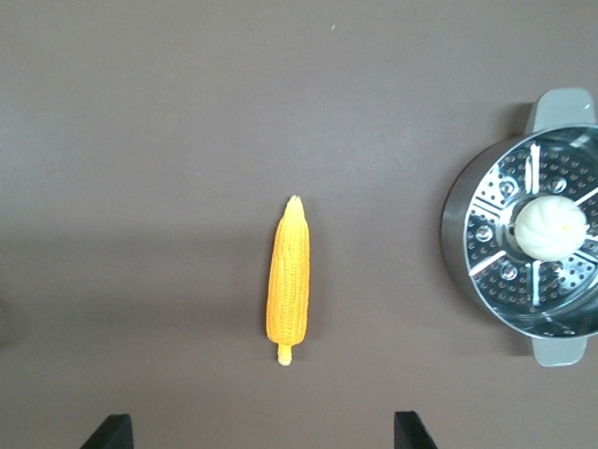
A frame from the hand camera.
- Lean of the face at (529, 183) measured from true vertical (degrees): 88
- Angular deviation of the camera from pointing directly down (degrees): 5
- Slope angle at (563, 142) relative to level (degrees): 75
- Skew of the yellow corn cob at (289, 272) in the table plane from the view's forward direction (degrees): 4
